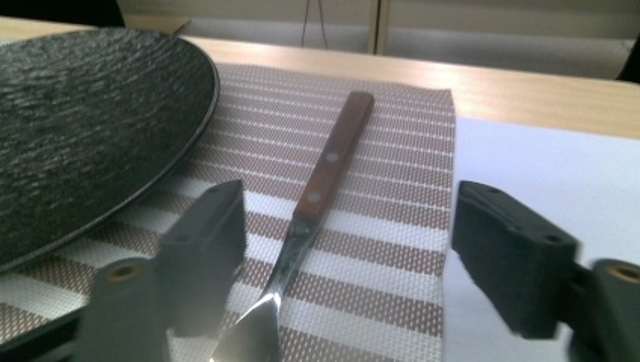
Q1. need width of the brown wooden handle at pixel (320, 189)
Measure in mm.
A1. Close to 14 mm.

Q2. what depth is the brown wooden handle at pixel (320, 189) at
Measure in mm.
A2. 152 mm, roughly.

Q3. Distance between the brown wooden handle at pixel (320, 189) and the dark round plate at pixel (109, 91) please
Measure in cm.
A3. Straight line: 16.0 cm.

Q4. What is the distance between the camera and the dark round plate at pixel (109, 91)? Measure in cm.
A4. About 21.0 cm.

